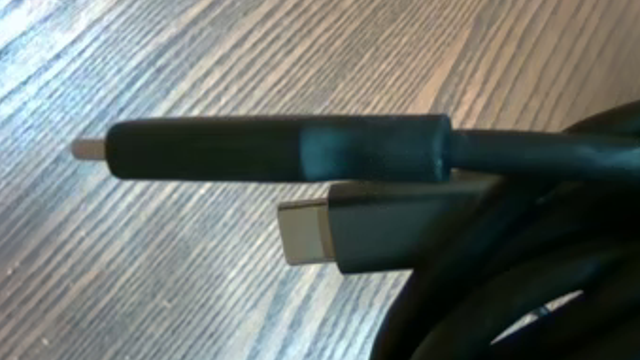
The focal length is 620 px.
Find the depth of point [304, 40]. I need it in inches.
Around 10.1 in.
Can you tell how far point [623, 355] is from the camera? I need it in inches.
Around 2.3 in.
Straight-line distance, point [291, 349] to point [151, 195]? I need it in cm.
Around 8.2 cm.
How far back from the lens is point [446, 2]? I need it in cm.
Around 28.6 cm.
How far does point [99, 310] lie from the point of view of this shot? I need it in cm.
Around 22.5 cm.
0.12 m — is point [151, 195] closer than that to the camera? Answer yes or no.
No.
